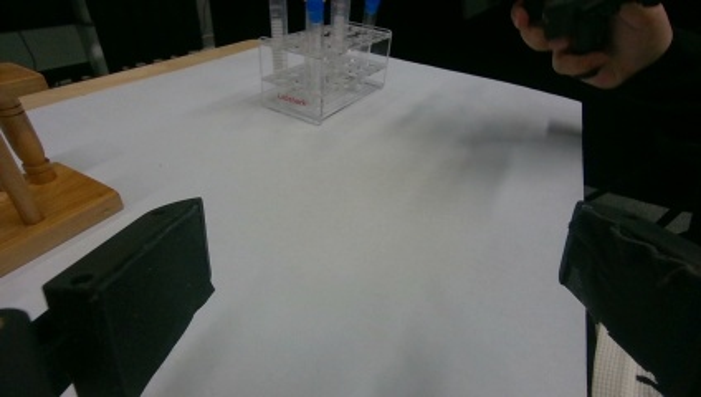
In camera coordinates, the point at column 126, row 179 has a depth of 275 mm.
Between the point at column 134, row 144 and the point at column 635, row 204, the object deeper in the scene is the point at column 635, row 204.
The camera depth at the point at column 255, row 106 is 407 mm.
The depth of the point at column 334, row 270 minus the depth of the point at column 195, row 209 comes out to 140 mm.
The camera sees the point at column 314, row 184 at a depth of 292 mm.
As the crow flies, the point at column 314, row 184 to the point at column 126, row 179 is 145 mm.
